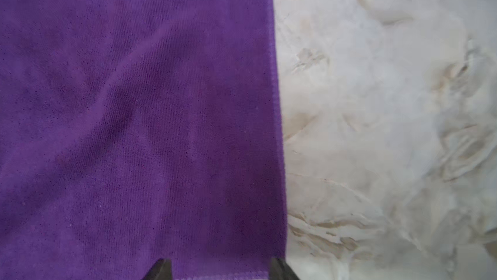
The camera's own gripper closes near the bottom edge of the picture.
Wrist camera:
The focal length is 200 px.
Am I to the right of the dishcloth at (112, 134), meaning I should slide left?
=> yes
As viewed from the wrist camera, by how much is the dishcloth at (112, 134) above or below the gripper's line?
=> up 3 centimeters
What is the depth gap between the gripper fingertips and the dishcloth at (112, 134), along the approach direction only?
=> approx. 8 centimeters
